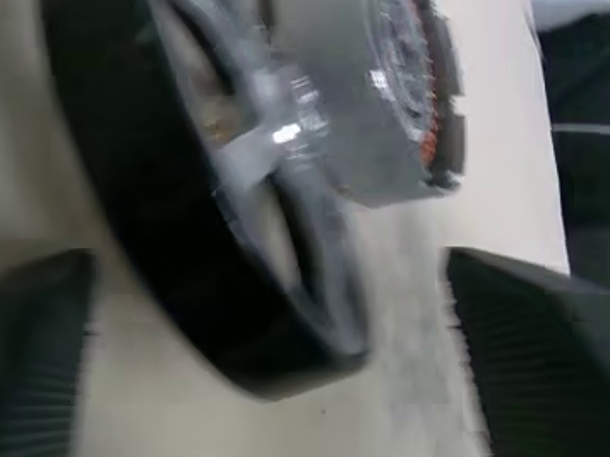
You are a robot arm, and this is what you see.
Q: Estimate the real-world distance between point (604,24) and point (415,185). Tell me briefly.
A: 78.9 centimeters
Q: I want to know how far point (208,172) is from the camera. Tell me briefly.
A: Somewhere near 8.2 centimeters.
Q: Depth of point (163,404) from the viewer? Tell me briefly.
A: Looks like 10.7 centimeters.
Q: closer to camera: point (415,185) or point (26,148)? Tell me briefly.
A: Should be point (26,148).
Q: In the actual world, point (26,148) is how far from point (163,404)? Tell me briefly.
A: Roughly 4.6 centimeters in a straight line.
